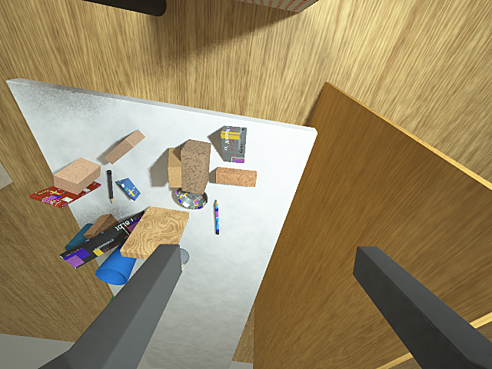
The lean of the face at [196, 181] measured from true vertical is 90°.
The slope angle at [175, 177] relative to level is 19°.
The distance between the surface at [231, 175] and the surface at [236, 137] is 93 mm.
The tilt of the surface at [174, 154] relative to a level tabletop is 90°.
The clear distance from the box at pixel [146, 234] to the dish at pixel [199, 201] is 31 mm.
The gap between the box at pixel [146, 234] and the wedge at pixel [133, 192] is 42 mm.
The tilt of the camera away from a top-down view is 36°.
